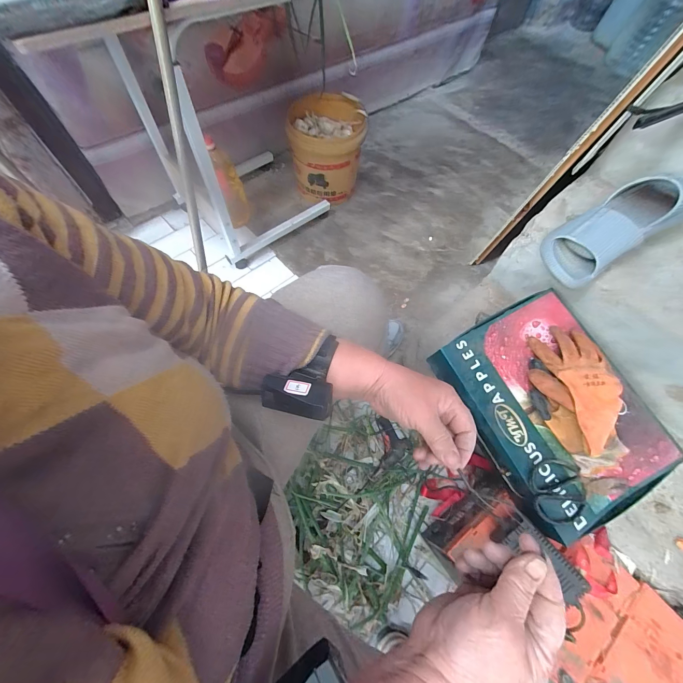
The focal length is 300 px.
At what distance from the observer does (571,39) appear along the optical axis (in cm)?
157.0

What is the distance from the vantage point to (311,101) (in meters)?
1.00

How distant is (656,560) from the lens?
1.739 feet

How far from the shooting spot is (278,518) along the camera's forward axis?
0.955ft

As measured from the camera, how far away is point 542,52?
1.46m

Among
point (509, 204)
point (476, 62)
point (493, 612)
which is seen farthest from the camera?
point (476, 62)

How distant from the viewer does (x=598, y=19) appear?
158.2 centimetres

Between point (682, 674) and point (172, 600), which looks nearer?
point (172, 600)

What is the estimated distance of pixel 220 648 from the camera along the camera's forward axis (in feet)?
0.61

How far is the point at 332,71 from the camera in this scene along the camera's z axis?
1033 mm

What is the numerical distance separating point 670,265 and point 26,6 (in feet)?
3.48

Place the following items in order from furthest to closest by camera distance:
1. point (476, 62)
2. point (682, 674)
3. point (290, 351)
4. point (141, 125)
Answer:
point (476, 62) → point (141, 125) → point (682, 674) → point (290, 351)

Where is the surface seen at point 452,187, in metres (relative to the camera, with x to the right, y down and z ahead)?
(0.437, -0.605, 1.180)

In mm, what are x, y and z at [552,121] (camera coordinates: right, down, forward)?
(1006, -1050, 1432)

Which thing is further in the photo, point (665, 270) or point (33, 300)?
point (665, 270)

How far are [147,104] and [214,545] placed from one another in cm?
103.9

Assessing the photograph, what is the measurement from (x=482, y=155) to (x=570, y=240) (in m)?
0.94

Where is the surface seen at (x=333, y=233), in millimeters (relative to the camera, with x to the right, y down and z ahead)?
(-28, -380, 1059)

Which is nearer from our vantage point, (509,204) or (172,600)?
(172,600)

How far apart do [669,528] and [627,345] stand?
33.1cm

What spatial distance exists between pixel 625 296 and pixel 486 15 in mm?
1581

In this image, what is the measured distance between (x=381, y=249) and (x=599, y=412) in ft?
2.42

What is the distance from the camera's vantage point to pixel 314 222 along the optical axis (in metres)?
1.07
